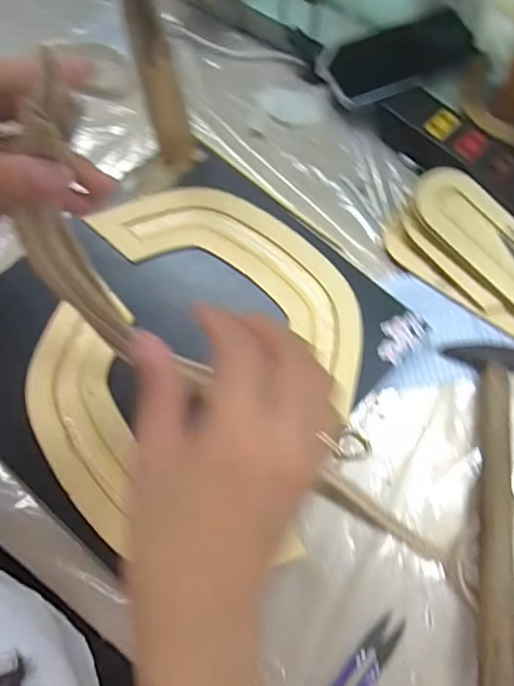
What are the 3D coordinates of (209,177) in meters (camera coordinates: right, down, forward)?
(-0.042, -0.153, 0.462)

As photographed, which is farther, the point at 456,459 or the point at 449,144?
the point at 449,144

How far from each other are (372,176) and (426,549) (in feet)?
1.14

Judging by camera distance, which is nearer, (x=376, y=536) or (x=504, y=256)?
(x=376, y=536)

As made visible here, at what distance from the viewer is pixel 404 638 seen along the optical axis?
349mm

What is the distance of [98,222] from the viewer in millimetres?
451

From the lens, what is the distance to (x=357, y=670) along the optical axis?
344mm

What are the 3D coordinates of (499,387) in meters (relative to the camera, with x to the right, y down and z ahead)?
(0.205, 0.037, 0.401)

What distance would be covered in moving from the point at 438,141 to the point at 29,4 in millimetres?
519

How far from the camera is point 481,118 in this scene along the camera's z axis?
0.45m

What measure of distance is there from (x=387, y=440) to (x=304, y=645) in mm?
159

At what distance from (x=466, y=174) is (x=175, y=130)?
267 millimetres

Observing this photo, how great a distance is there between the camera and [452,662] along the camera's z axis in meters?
0.34

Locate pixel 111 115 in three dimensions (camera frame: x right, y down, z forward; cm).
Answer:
(-14.8, -23.6, 52.6)

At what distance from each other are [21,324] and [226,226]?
0.19 meters

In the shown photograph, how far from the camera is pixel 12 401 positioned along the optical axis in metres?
0.41

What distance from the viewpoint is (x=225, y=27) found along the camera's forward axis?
55.5cm

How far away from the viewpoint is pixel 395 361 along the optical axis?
401 millimetres

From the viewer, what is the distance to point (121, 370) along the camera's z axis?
0.41m

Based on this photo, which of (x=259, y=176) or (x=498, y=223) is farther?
(x=259, y=176)

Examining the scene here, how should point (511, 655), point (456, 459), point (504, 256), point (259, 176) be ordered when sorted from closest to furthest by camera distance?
1. point (511, 655)
2. point (456, 459)
3. point (504, 256)
4. point (259, 176)

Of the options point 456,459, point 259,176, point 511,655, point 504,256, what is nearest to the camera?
point 511,655

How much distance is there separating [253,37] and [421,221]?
300 mm
